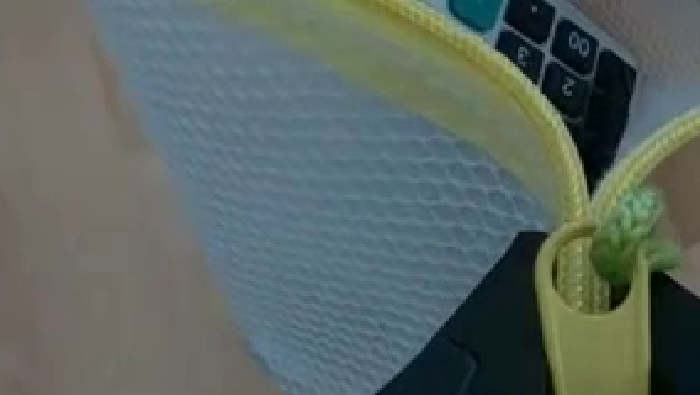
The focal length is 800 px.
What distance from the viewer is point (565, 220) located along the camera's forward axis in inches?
3.68

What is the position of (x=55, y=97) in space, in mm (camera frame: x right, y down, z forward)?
(-105, -37, 310)

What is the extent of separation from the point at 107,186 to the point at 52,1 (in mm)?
76

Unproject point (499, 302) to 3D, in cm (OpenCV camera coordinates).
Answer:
(1.5, 1.0, 8.0)

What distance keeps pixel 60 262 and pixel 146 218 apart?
0.03 m

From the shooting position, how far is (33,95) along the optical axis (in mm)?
311

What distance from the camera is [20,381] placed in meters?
0.29

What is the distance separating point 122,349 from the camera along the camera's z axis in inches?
11.41

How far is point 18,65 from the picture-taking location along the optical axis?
31.4cm

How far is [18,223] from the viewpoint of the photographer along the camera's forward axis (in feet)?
0.99

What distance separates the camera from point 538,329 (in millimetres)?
74

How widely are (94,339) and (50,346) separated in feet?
0.05

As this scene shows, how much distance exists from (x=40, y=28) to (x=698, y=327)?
29.4cm

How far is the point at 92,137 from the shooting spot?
0.31m

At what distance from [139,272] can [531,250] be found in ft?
0.73

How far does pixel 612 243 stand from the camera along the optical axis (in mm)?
86

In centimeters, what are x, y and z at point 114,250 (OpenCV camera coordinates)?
(-7.9, 1.8, 29.7)
